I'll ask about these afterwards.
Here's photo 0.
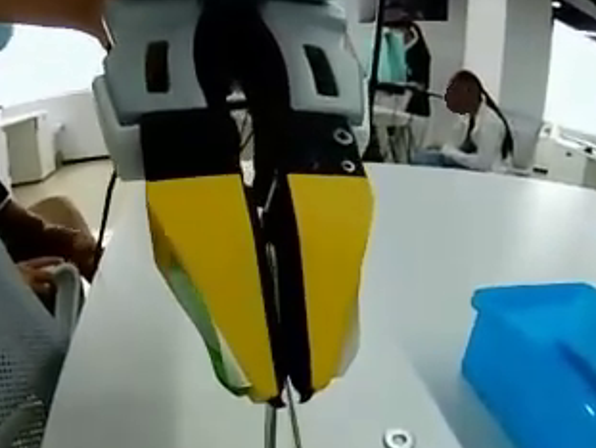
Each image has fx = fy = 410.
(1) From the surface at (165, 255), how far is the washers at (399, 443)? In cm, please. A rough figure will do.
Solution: Roughly 15 centimeters.
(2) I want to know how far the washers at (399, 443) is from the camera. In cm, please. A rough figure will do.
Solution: Roughly 17 centimeters.
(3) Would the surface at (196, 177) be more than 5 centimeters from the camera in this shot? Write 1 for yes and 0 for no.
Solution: 1
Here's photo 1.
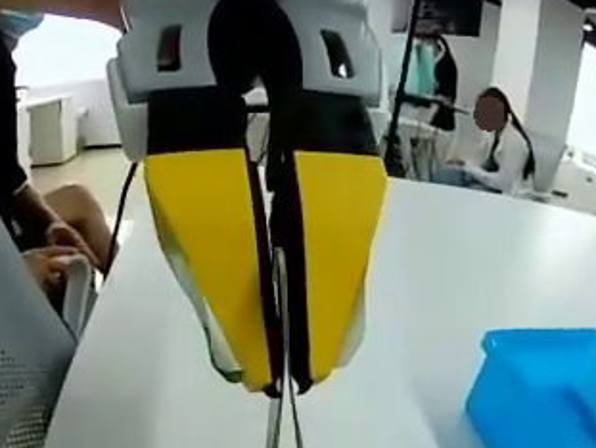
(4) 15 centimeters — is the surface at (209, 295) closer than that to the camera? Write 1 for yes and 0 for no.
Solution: 1
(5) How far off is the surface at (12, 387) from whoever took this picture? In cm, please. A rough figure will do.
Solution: Roughly 17 centimeters.
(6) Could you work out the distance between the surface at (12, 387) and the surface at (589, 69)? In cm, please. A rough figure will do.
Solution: Roughly 563 centimeters.
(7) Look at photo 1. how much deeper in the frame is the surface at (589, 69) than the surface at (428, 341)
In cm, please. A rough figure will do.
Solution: Roughly 353 centimeters.
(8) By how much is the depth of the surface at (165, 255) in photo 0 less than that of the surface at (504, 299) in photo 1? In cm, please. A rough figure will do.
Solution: 28 centimeters.
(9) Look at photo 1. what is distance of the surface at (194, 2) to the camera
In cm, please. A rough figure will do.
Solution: Roughly 11 centimeters.
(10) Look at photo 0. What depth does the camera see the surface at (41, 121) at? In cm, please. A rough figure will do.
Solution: Roughly 336 centimeters.
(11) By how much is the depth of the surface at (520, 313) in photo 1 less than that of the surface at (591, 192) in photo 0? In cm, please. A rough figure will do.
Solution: 57 centimeters.
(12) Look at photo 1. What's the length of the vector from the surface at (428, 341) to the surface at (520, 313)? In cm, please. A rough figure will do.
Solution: Roughly 13 centimeters.
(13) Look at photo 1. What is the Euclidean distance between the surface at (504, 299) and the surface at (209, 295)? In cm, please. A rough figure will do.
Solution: Roughly 36 centimeters.
